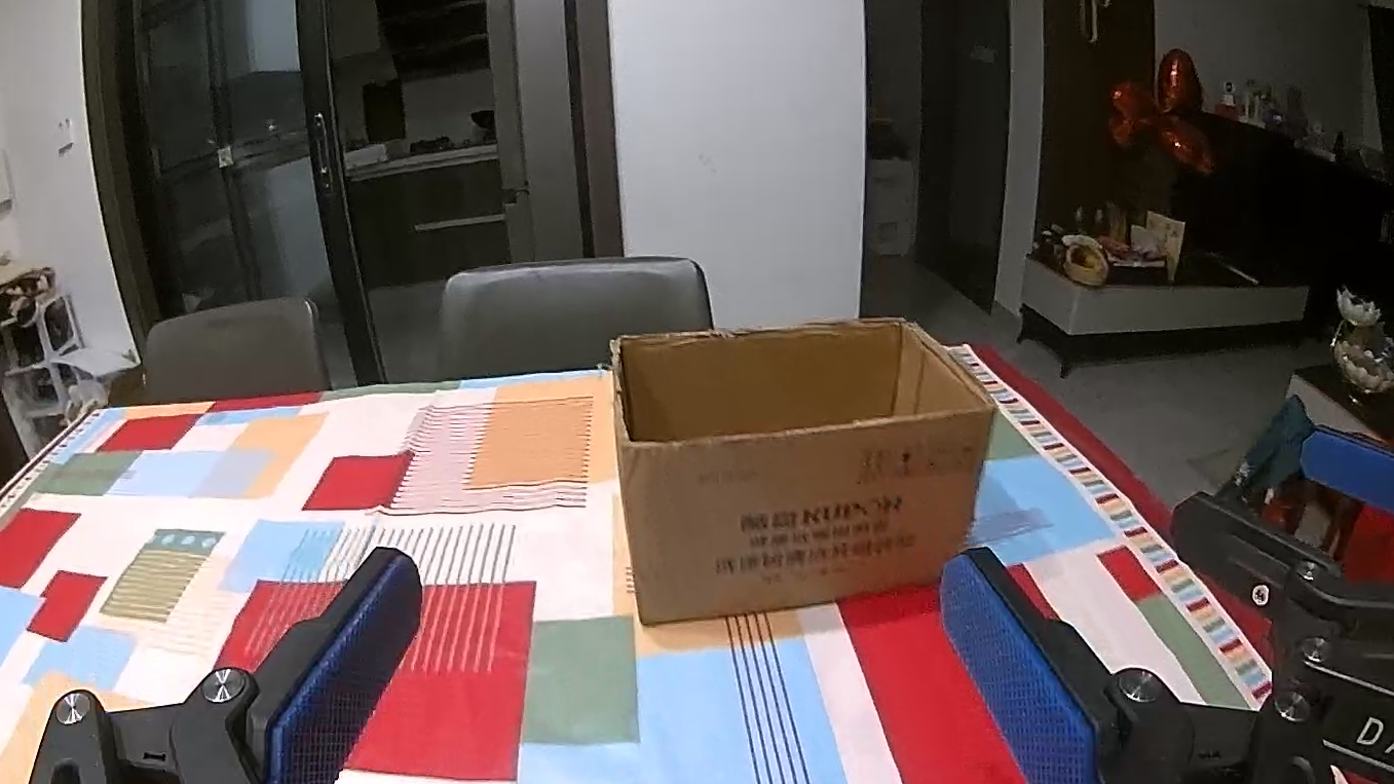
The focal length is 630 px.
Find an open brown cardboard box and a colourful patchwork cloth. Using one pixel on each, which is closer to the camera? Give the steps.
Open brown cardboard box: pixel (795, 471), depth ≈ 35.1 cm
Colourful patchwork cloth: pixel (484, 599), depth ≈ 42.7 cm
Comparison: 35.1 < 42.7
Answer: open brown cardboard box
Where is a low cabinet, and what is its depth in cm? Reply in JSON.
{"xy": [1165, 301], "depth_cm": 205.3}
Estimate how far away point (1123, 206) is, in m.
2.202
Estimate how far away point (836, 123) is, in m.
1.374
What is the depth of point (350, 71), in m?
3.118
